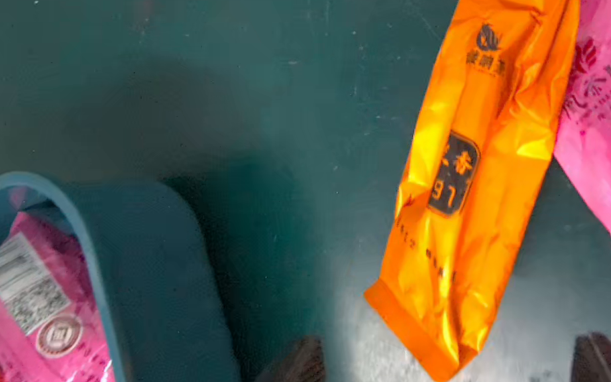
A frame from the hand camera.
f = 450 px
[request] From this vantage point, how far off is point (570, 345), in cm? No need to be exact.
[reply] That's 17 cm.
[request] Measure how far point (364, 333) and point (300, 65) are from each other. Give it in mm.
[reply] About 126 mm, straight-line.
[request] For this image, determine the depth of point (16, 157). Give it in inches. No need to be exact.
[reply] It's 14 in away.
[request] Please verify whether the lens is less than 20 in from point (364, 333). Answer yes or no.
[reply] Yes
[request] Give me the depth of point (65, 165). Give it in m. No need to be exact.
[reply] It's about 0.33 m away.
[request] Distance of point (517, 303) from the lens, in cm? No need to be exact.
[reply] 18 cm.
